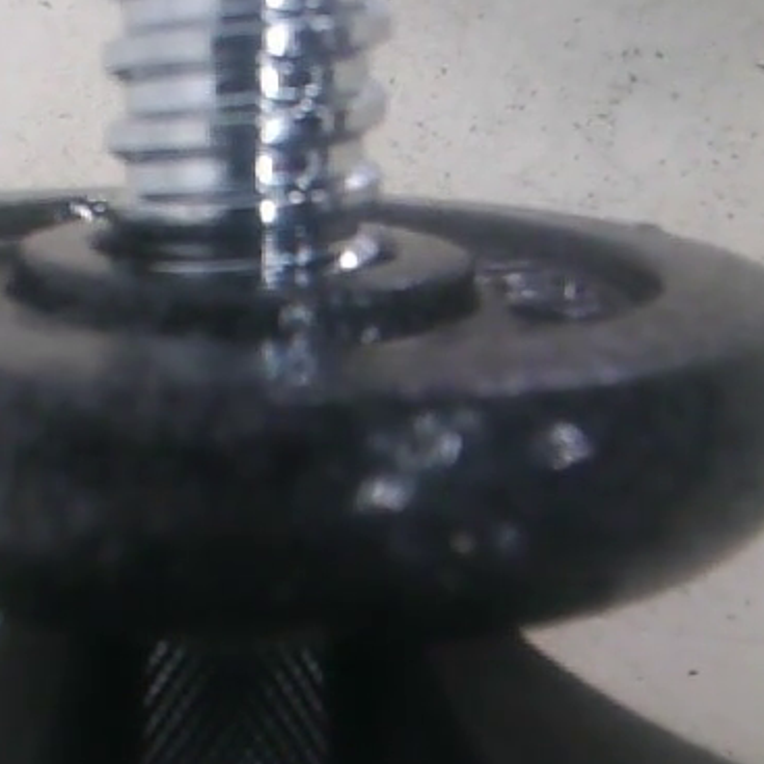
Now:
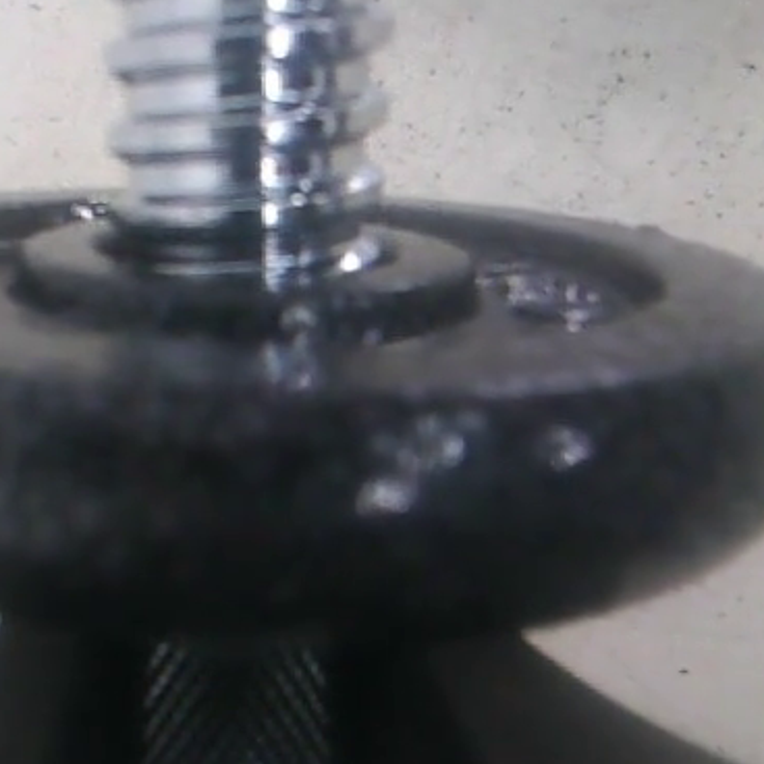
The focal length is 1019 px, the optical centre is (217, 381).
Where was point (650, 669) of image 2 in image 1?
[659, 670]
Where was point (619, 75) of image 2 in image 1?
[632, 75]
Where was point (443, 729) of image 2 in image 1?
on the gripper
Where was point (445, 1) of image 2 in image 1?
out of view
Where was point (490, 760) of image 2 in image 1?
on the gripper
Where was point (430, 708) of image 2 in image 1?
on the gripper
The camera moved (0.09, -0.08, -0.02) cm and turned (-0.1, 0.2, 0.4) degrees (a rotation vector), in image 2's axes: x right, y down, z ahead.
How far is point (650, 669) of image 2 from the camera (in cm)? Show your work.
In image 1: (659, 670)
Lens distortion: small
With the camera's turn undone = (659, 670) rotated by (0.1, -0.2, -0.4) degrees = (657, 665)
Parallax in x = 657 - 650 = 7 px, too small to triangulate
Estimated depth ≈ 17.0 cm
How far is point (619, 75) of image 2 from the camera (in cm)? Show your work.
In image 1: (632, 75)
Lens distortion: small
With the camera's turn undone = (632, 75) rotated by (0.1, -0.2, -0.4) degrees = (626, 71)
Parallax in x = 626 - 619 = 7 px, too small to triangulate
Estimated depth ≈ 18.2 cm
